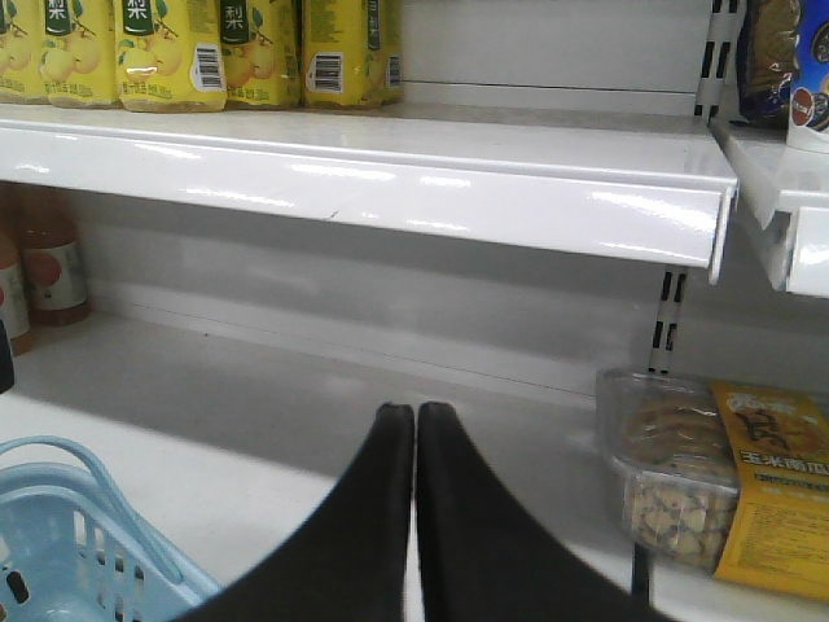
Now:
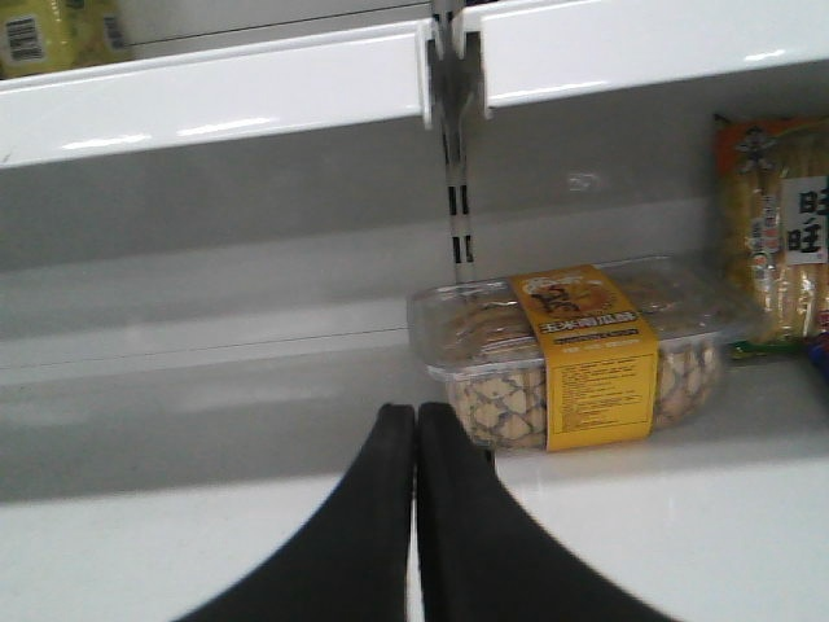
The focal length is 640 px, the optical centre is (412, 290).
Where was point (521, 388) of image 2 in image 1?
[703, 508]
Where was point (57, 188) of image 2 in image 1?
hidden
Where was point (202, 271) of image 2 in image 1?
[408, 290]
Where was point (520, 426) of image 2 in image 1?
[690, 543]
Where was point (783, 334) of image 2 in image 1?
out of view
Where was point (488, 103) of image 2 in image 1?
[787, 286]
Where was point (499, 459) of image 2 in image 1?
[659, 566]
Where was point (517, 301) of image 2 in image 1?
[717, 414]
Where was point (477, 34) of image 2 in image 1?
[787, 215]
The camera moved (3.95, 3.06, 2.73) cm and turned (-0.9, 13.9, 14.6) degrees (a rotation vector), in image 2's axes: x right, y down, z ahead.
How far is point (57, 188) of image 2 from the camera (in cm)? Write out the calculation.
Match in image 1: hidden, so can't triangulate
Depth by eye ≈ 61.9 cm
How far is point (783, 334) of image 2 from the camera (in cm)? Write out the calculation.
Match in image 1: out of view, so can't triangulate
Depth by eye ≈ 52.7 cm
